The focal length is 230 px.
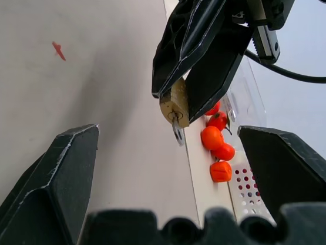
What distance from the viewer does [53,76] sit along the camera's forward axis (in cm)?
15.7

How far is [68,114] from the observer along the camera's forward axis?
0.518 ft

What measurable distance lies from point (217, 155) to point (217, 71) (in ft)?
1.069

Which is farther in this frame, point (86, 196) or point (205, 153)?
point (205, 153)

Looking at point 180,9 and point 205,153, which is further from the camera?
point 205,153

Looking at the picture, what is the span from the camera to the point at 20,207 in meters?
0.052

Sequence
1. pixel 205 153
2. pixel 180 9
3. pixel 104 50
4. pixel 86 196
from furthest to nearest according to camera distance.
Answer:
pixel 205 153
pixel 104 50
pixel 180 9
pixel 86 196

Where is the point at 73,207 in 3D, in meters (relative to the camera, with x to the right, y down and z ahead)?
(-0.027, 0.026, 0.069)

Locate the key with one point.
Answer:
(178,132)

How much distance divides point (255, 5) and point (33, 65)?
5.31 inches

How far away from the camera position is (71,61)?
0.577 feet

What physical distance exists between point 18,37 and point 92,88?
0.213 feet

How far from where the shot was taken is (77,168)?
74 mm

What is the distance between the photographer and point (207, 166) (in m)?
0.422

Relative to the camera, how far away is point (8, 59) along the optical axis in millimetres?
128

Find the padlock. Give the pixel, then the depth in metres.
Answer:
[174, 102], 0.105 metres

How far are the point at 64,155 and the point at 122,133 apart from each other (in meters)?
0.141

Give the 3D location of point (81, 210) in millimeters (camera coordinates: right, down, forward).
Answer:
(-27, 29, 76)

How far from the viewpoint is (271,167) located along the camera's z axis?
81 mm
